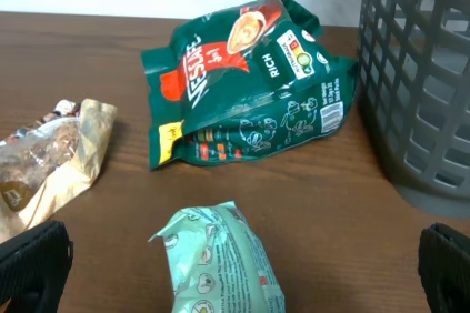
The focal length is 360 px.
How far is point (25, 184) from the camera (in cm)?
28.6
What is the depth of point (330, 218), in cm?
29.4
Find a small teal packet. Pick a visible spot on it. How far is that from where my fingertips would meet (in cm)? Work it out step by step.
Where the fingertips would meet: pixel (239, 242), depth: about 9.5 cm
Small teal packet: pixel (225, 282), depth: about 20.1 cm
Forward = object depth - fingertip depth = 20.1 - 9.5 = 10.6 cm
Right of the fingertips: about -0.9 cm
Down from the fingertips: about 6.0 cm
Distance = sqrt(forward^2 + right^2 + down^2) = sqrt(10.6^2 + (-0.9)^2 + 6.0^2) = 12.2 cm
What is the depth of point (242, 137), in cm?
32.2
